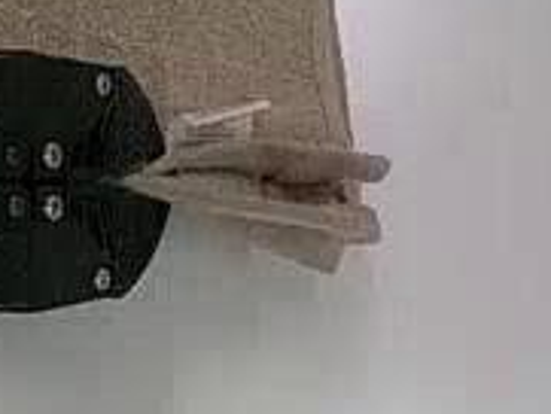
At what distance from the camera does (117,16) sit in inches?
10.03

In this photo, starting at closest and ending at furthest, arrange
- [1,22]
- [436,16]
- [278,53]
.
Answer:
1. [1,22]
2. [278,53]
3. [436,16]

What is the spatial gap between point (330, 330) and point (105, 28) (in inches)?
5.52

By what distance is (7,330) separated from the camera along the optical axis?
0.691ft

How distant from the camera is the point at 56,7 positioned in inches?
9.67

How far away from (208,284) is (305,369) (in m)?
0.049

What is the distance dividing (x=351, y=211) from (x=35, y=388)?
123mm

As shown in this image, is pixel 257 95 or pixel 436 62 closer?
pixel 257 95

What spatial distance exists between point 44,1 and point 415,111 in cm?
16.3

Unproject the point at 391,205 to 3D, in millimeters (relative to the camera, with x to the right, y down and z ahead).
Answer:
(52, -1, 289)

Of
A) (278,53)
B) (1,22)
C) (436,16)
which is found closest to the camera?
(1,22)

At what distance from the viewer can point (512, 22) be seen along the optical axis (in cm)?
36.7

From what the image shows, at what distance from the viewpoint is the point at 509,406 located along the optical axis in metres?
0.290

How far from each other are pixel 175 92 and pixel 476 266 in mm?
157

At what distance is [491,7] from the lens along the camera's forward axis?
14.22 inches

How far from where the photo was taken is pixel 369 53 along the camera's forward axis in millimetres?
307

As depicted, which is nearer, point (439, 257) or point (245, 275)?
point (245, 275)

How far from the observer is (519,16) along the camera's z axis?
1.215 ft

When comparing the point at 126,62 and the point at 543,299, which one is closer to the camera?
the point at 126,62

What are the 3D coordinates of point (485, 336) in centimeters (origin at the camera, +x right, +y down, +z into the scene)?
(9.7, 6.0, 29.5)

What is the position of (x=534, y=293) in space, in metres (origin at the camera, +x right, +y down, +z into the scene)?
(0.130, 0.044, 0.317)

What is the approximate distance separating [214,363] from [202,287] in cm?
2.6

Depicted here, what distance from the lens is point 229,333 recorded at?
0.793 feet
